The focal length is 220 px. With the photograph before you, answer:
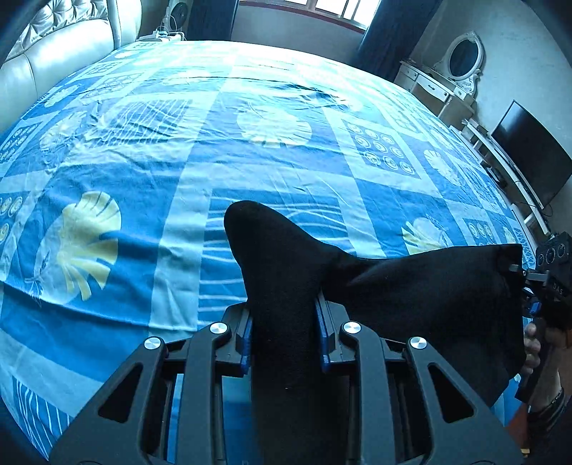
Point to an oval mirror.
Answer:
(461,61)

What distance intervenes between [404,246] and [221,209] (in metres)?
0.206

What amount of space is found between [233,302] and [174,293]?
0.046 metres

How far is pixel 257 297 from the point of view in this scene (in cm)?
10.2

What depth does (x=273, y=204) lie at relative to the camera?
8.58 inches

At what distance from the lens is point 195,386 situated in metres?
0.046

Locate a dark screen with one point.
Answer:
(529,157)

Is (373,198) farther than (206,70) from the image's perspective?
No

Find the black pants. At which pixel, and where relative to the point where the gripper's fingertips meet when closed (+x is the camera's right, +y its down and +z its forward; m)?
[422, 297], offset (0.105, 0.017, 0.009)

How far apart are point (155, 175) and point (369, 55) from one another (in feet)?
9.877

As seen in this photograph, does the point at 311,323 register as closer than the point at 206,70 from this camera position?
Yes

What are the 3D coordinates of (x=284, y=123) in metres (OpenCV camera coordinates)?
(-0.003, -0.172, 0.323)

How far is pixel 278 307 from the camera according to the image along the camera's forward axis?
0.321 feet

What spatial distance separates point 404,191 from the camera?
0.301 m

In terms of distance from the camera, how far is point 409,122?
0.563 metres

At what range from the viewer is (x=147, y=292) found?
0.140m

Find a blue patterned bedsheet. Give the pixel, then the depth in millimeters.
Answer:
(179, 161), 224 millimeters

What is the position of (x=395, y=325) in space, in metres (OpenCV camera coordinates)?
(0.081, 0.070, 0.136)

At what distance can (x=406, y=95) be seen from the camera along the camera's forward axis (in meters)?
0.961

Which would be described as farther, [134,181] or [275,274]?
[134,181]

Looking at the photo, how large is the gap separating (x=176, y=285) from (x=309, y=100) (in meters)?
0.443
